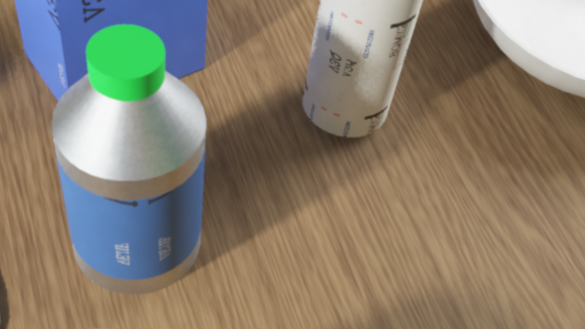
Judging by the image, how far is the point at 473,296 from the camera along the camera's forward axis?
43.6 centimetres

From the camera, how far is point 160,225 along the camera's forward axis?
1.222ft

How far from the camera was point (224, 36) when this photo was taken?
1.755 feet

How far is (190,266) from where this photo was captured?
0.427 metres

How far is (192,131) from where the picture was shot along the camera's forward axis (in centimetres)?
35.2

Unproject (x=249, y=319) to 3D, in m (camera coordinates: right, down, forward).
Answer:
(-0.021, 0.078, 0.414)

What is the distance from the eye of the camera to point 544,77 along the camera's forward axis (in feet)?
1.647

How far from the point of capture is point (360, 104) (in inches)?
18.33

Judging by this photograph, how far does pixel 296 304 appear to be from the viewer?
421 mm

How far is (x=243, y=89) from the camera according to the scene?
50.9cm
